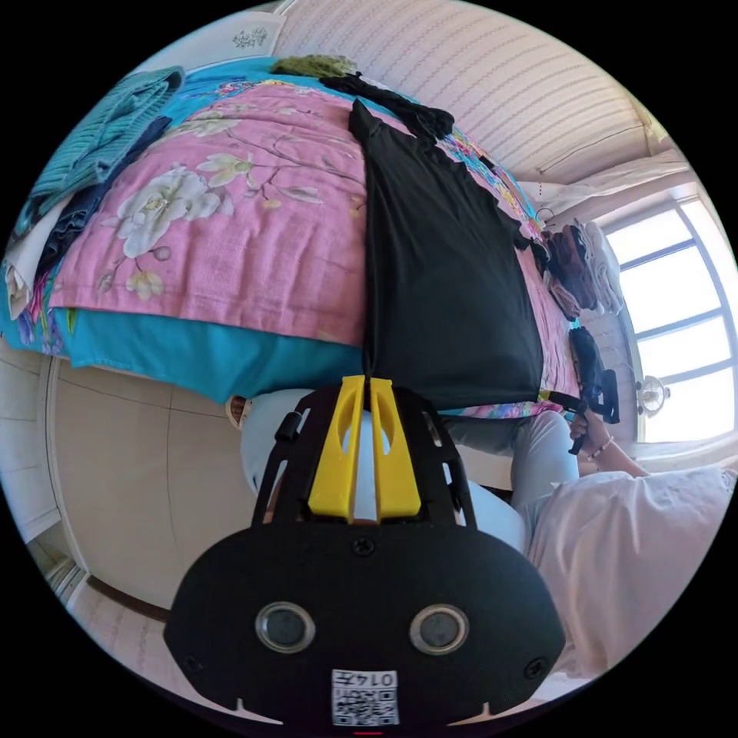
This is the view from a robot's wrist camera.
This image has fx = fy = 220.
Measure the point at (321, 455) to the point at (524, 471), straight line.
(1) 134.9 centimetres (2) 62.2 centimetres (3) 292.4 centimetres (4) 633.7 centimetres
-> 2
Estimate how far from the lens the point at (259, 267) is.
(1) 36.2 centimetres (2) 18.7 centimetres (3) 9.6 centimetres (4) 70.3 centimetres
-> 2
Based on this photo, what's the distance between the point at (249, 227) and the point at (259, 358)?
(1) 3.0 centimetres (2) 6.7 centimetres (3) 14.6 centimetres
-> 3
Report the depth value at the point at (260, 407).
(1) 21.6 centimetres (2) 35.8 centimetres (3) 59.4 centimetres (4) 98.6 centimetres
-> 1
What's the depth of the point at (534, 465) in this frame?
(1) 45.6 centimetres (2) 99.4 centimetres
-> 1
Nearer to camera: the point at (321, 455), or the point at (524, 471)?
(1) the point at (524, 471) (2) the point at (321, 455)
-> 2
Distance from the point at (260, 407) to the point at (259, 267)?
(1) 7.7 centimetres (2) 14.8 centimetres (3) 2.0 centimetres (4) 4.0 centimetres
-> 2
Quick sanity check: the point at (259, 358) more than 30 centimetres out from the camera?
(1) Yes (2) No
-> 2
